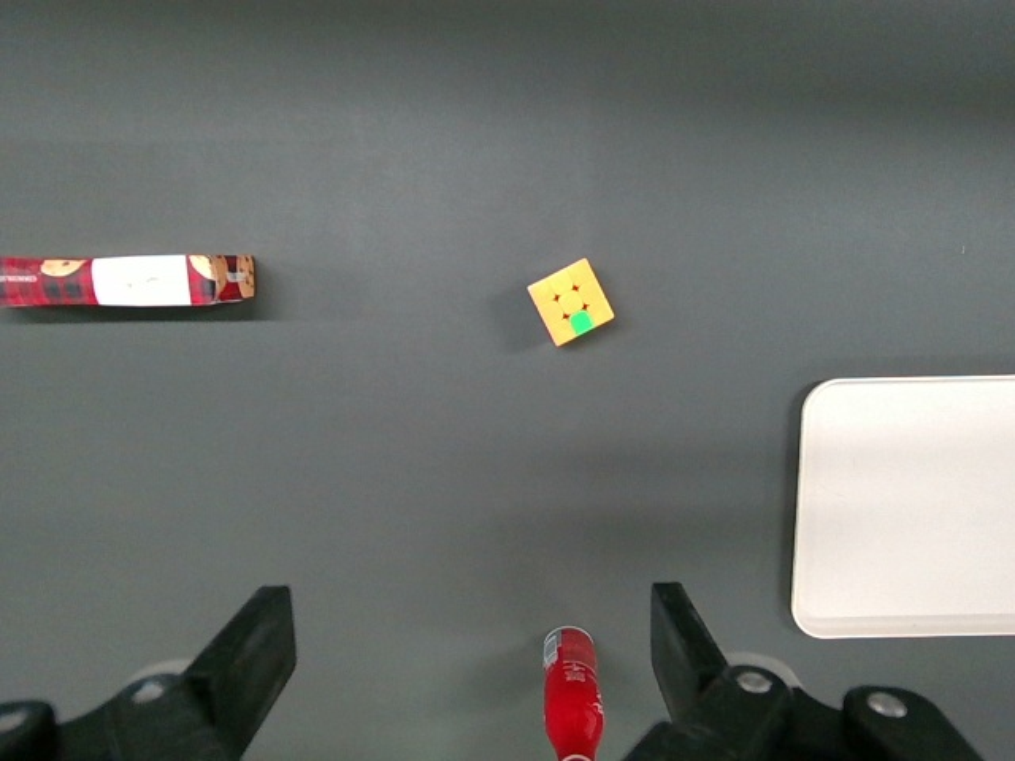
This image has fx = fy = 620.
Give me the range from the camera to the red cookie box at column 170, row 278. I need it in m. 0.485 m, roughly.
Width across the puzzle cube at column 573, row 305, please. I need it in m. Something like 0.056 m.
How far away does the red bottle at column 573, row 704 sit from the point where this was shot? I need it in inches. Depth: 20.2 in.
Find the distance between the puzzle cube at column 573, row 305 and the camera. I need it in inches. Approximately 21.0 in.
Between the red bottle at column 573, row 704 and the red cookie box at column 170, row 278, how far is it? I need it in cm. The distance is about 47.8 cm.
